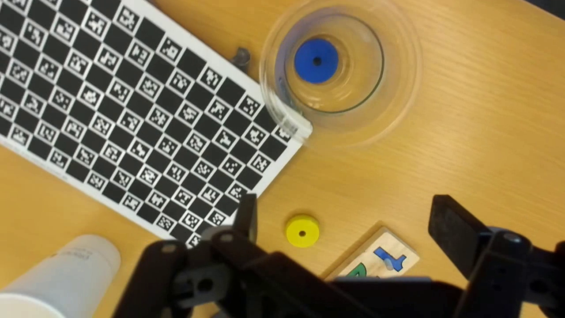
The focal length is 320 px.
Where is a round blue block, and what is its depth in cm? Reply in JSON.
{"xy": [316, 58], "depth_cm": 28.0}
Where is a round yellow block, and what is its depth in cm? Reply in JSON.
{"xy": [303, 229], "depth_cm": 34.0}
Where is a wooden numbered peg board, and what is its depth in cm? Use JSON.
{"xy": [385, 257], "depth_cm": 34.4}
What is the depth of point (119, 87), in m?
0.288
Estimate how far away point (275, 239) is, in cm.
35.8
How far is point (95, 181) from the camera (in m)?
0.325
